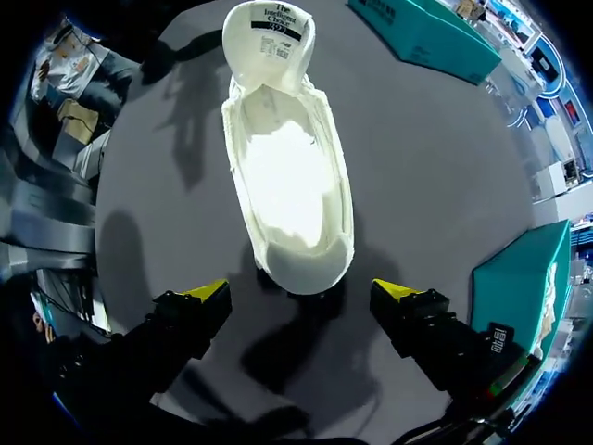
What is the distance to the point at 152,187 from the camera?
0.706 ft

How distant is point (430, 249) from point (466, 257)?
8.0cm

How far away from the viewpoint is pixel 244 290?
19.7cm

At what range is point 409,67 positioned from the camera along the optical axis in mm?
269

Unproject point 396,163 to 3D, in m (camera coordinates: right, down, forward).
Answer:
(0.123, -0.064, 0.227)

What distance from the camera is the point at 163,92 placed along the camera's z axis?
0.816 feet

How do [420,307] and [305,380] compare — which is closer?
[420,307]

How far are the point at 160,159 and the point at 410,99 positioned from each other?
1.314ft

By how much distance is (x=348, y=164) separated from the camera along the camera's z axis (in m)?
0.225

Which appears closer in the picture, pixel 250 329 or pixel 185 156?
pixel 250 329

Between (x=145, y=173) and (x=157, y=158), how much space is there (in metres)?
0.030

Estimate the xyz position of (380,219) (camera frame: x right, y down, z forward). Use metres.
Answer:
(0.092, 0.007, 0.213)

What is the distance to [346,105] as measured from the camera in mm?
241

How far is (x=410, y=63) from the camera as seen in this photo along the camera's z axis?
0.894 ft

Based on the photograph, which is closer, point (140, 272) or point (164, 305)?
point (164, 305)

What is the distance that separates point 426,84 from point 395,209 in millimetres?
283

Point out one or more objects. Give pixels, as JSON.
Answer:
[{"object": "shoe", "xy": [291, 176]}]

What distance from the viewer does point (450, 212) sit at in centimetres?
21.7
